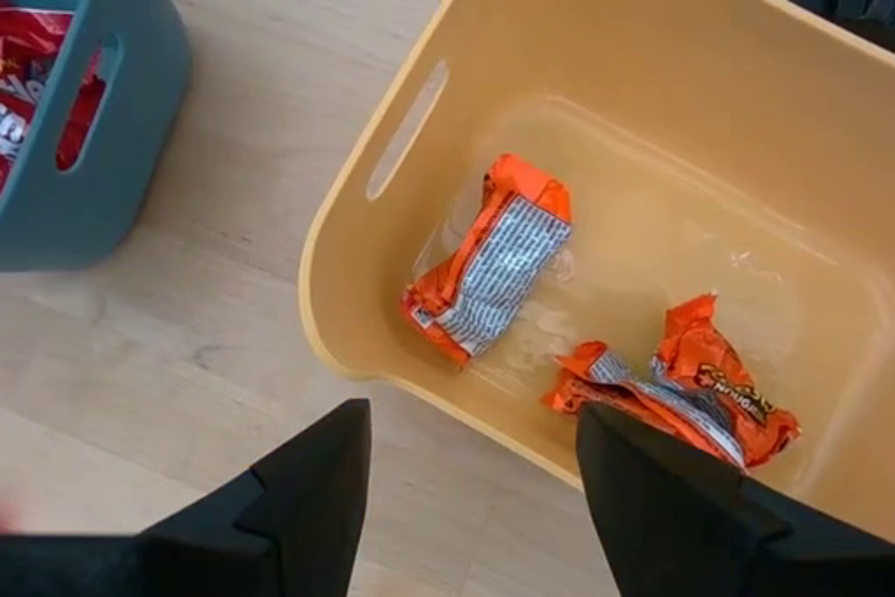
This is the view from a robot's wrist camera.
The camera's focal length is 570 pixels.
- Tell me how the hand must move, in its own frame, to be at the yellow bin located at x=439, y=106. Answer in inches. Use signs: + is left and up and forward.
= (0.2, 2.2, 3.9)
